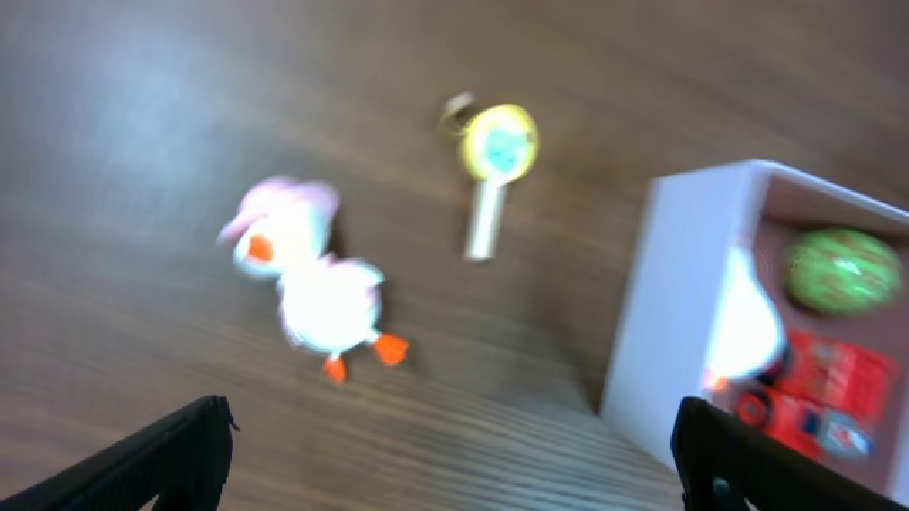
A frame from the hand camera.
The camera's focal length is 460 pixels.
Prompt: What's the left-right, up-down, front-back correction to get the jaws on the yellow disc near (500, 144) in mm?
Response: 29 mm to the right, 5 mm up and 235 mm forward, relative to the hand.

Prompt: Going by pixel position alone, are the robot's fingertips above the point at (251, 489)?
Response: Yes.

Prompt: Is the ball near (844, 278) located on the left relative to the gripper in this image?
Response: no

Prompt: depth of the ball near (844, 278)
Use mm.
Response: Roughly 330 mm.

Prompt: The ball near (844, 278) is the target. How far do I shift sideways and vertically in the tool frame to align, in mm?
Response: The alignment correction needed for the ball near (844, 278) in the gripper frame is 281 mm to the right and 87 mm down.

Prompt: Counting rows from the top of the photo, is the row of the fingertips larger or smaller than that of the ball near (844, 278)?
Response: The row number is larger for the fingertips.

